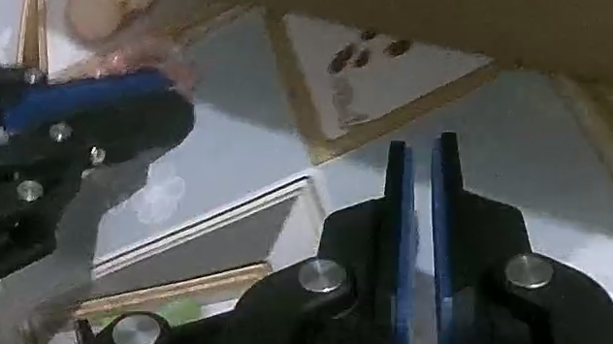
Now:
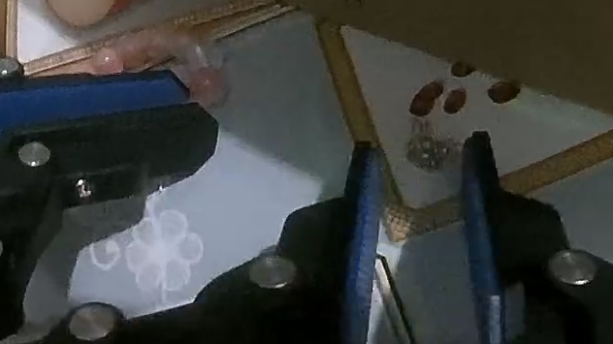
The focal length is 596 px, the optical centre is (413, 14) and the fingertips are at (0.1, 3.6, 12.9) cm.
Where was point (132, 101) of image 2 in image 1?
[129, 91]
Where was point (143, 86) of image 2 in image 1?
[137, 80]
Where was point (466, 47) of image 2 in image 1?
[374, 20]
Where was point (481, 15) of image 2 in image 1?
out of view
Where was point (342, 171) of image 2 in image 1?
[281, 120]
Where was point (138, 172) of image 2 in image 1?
[135, 142]
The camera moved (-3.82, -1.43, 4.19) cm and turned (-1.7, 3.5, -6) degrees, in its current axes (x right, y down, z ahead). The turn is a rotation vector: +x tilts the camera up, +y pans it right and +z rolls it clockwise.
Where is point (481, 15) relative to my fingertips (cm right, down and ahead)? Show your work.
In image 1: out of view, so can't triangulate
Depth ≈ 12.2 cm
Right of the camera = (x − centre x) × depth ÷ focal length = (481 − 413) × 12.2 ÷ 596 = 1.4 cm
Down from the camera = (y − centre y) × depth ÷ focal length = (15 − 14) × 12.2 ÷ 596 = 0.0 cm
Offset = (right, down, depth) − fingertips = (1.4, 0.0, 12.2) − (0.1, 3.6, 12.9) = (1.3, -3.6, -0.7) cm
Between the fingers? no
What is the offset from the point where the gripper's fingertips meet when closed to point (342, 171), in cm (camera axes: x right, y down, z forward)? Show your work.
In image 1: (281, 120)
Lens distortion: small
With the camera's turn undone = (281, 120) rotated by (1.7, -3.5, 6) degrees = (233, 87)
Shift in x = 233 − 342 = -109 px
Pixels from centre = 233 − 413 = -180 px
Depth = (focal length × move right − pixels from centre × move ahead) ÷ shift = (596 × (-3.82) − (-180) × 4.19) ÷ (-109) = (-2276.72 − (-754.2)) ÷ (-109) = -1522.52 ÷ (-109) = 14.0 cm
Right of the camera = (x − centre x) × depth ÷ focal length = (342 − 413) × 14.0 ÷ 596 = -1.7 cm
Down from the camera = (y − centre y) × depth ÷ focal length = (171 − 14) × 14.0 ÷ 596 = 3.7 cm
Offset = (right, down, depth) − fingertips = (-1.7, 3.7, 14.0) − (0.1, 3.6, 12.9) = (-1.8, 0.1, 1.1) cm
Between the fingers? maybe
